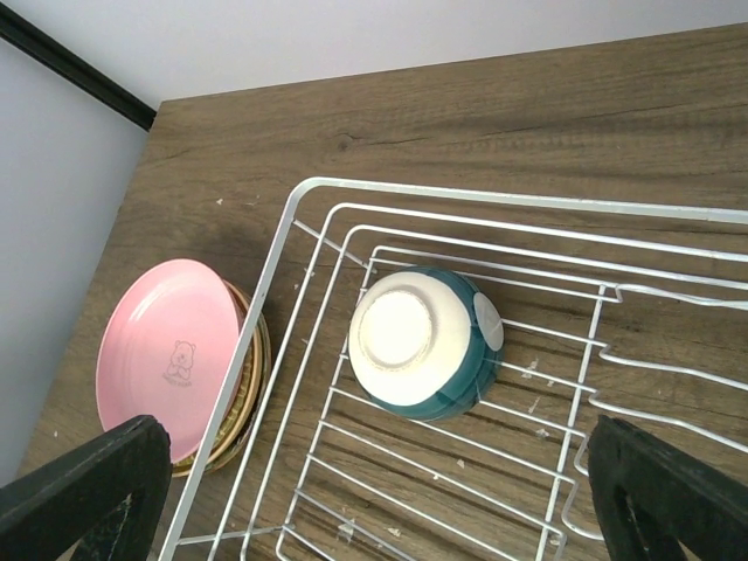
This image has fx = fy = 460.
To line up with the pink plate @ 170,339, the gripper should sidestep left.
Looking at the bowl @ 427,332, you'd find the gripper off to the left in this shot.
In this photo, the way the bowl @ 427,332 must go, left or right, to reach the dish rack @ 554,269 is right.
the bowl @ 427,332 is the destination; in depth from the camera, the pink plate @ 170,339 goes closer
